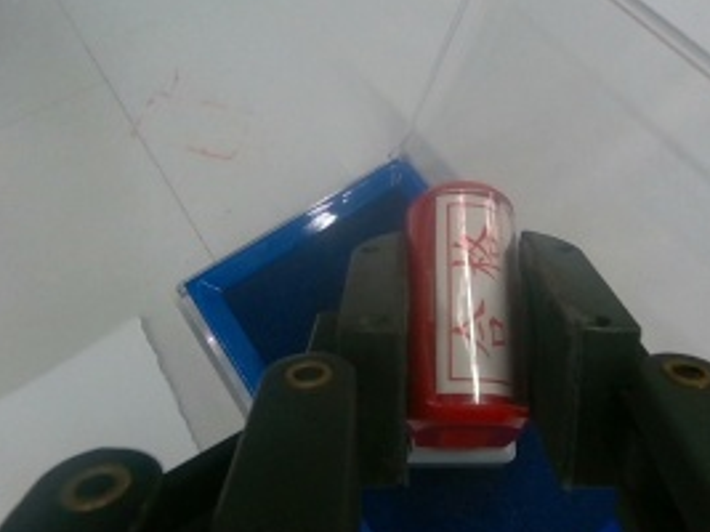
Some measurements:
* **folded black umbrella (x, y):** Not found
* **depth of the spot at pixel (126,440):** 0.18 m
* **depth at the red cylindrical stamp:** 0.09 m
